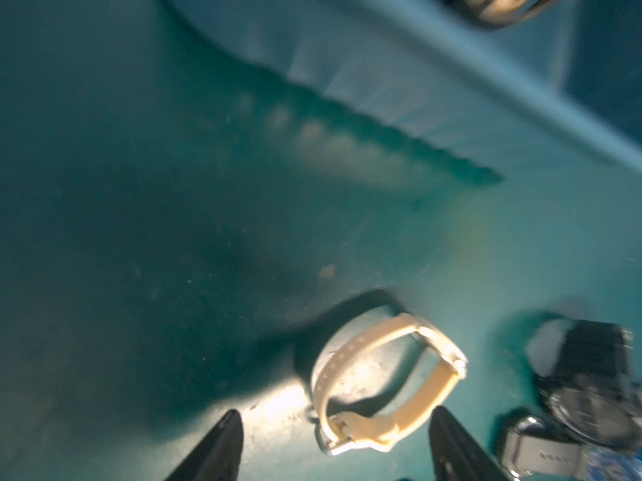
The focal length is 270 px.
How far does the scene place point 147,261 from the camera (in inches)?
4.13

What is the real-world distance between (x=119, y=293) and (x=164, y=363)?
3.0 centimetres

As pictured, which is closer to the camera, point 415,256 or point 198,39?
point 198,39

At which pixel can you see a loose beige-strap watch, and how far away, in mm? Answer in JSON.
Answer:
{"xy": [366, 342], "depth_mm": 118}

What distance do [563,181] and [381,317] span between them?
15.8 cm

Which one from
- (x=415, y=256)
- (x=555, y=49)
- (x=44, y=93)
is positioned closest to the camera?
(x=44, y=93)

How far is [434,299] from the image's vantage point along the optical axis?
14.6 cm

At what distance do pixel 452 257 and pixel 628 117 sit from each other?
10.6 cm

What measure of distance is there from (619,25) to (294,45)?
7.30 inches

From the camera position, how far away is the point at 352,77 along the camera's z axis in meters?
0.091

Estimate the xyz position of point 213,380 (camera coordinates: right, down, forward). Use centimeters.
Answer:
(-4.4, 5.5, 11.3)

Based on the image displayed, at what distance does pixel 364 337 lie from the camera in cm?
12.0

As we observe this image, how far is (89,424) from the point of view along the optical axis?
0.329 feet

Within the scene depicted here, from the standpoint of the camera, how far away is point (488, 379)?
0.527 ft

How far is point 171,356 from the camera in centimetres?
10.8

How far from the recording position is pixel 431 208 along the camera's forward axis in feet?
0.469

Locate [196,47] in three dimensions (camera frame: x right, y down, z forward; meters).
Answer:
(-0.046, -0.068, 0.108)
